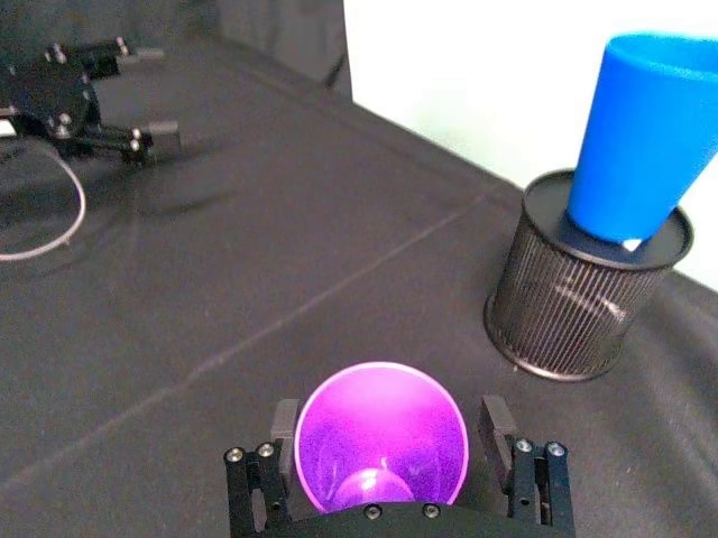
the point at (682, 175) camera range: 7.4 in.
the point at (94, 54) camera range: 12.7 in.
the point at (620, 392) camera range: 10.4 in.
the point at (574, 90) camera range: 24.1 in.
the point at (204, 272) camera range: 13.3 in.
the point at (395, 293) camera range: 12.8 in.
